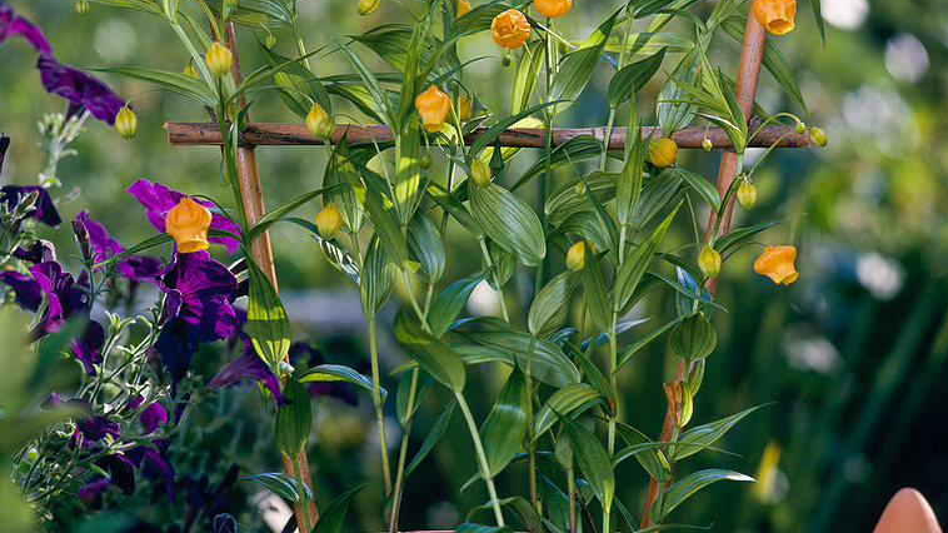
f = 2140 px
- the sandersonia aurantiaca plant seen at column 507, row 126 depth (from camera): 114.9 cm.
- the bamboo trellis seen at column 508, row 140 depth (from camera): 121.0 cm.
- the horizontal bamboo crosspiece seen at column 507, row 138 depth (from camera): 121.2 cm.
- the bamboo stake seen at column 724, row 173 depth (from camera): 122.9 cm.
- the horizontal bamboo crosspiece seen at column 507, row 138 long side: 35.9 cm.
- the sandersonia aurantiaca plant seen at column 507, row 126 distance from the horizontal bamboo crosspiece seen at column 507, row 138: 6.3 cm.
